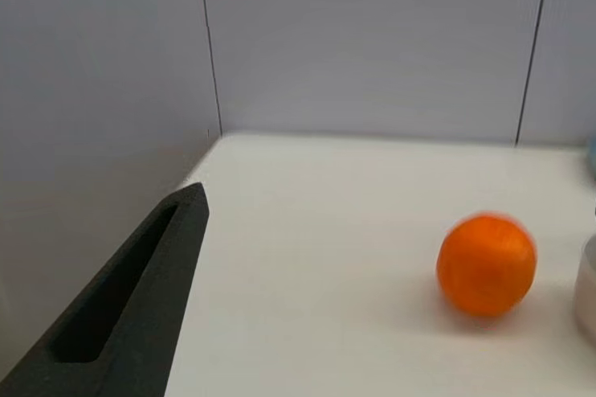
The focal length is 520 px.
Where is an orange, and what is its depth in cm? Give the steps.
Position in the image: (487, 265)
Endpoints: (470, 318), (502, 215)
Apparent span = sqrt((502 - 470)^2 + (318 - 215)^2) = 108 px
True span ≈ 8.1 cm
Depth = focal length * true span / apparent span = 520 * 8.1 / 108 = 39.0 cm
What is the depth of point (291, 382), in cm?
35.2
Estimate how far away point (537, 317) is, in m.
0.408
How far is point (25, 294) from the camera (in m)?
0.923
